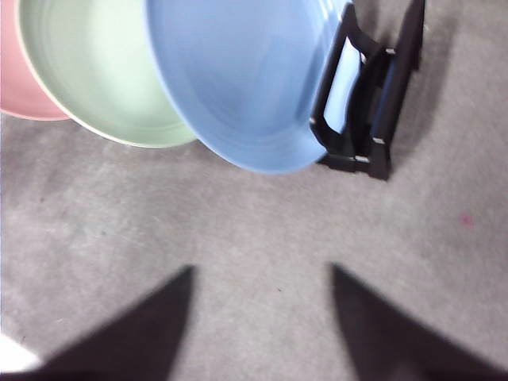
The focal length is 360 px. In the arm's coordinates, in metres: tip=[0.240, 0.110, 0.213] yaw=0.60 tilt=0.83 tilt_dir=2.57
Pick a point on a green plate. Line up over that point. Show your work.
Green plate: at (85, 48)
Going straight down, the gripper lands at: (352, 308)
Error right in the picture: about -0.194 m
Error up in the picture: about 0.215 m
Picture right, in the arm's axes = (cos(yaw), sin(yaw)) = (cos(0.60), sin(0.60)) = (0.825, 0.565)
Picture up, in the arm's axes = (-sin(yaw), cos(yaw)) = (-0.565, 0.825)
Move = error right * picture right + error up * picture up = -0.194 * (0.825, 0.565) + 0.215 * (-0.565, 0.825) = (-0.282, 0.068) m
Target = tip + move = (0.240, 0.110) + (-0.282, 0.068) = (-0.042, 0.178) m
Distance to move = sqrt((-0.282)^2 + 0.068^2) = 0.290 m
Already lined up (within 0.02 m)? 0.290 >= 0.02, so no
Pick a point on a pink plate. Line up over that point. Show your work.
Pink plate: at (24, 99)
Going straight down, the gripper lands at: (352, 308)
Error right in the picture: about -0.306 m
Error up in the picture: about 0.208 m
Picture right, in the arm's axes = (cos(yaw), sin(yaw)) = (cos(0.60), sin(0.60)) = (0.825, 0.565)
Picture up, in the arm's axes = (-sin(yaw), cos(yaw)) = (-0.565, 0.825)
Move = error right * picture right + error up * picture up = -0.306 * (0.825, 0.565) + 0.208 * (-0.565, 0.825) = (-0.370, -0.001) m
Target = tip + move = (0.240, 0.110) + (-0.370, -0.001) = (-0.130, 0.109) m
Distance to move = sqrt((-0.370)^2 + (-0.001)^2) = 0.370 m
Already lined up (within 0.02 m)? 0.370 >= 0.02, so no
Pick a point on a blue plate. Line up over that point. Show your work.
Blue plate: at (240, 63)
Going straight down, the gripper lands at: (352, 308)
Error right in the picture: about -0.056 m
Error up in the picture: about 0.182 m
Picture right, in the arm's axes = (cos(yaw), sin(yaw)) = (cos(0.60), sin(0.60)) = (0.825, 0.565)
Picture up, in the arm's axes = (-sin(yaw), cos(yaw)) = (-0.565, 0.825)
Move = error right * picture right + error up * picture up = -0.056 * (0.825, 0.565) + 0.182 * (-0.565, 0.825) = (-0.149, 0.119) m
Target = tip + move = (0.240, 0.110) + (-0.149, 0.119) = (0.091, 0.229) m
Distance to move = sqrt((-0.149)^2 + 0.119^2) = 0.191 m
Already lined up (within 0.02 m)? 0.191 >= 0.02, so no
